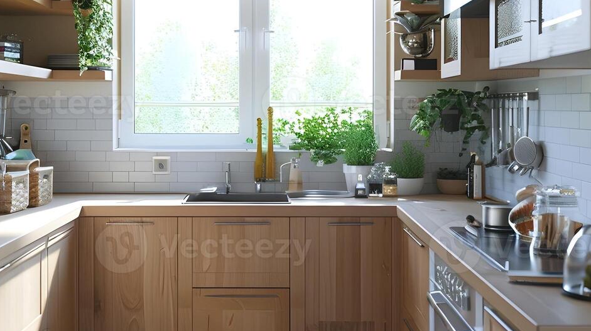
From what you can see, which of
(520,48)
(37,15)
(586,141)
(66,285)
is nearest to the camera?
(520,48)

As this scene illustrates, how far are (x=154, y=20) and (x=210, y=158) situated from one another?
888 millimetres

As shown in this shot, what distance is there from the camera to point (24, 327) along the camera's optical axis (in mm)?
2662

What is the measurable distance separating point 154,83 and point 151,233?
1.07 metres

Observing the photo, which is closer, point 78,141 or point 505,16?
point 505,16

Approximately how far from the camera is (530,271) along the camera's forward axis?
2.02 m

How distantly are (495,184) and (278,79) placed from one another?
1.36 m

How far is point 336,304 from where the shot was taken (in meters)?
3.44

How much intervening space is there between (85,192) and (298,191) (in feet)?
4.00

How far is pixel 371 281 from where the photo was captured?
3.43 metres

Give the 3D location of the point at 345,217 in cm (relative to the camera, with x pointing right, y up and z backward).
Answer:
(24, -25, -342)

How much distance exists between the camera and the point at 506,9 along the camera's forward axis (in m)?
2.34

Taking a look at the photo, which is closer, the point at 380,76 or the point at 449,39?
the point at 449,39

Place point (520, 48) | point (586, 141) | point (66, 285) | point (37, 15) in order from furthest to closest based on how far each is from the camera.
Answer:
point (37, 15)
point (66, 285)
point (586, 141)
point (520, 48)

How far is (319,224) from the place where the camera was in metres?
3.41

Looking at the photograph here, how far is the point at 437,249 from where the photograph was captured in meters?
2.56

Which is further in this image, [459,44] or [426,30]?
[426,30]

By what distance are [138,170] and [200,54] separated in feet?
2.54

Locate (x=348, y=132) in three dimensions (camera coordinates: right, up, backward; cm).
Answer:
(29, 19, -389)

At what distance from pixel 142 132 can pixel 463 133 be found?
1865 millimetres

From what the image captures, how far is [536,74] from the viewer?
117 inches

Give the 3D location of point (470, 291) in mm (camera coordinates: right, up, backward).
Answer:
(532, -384, -2174)

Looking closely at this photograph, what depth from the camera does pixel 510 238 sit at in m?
2.52
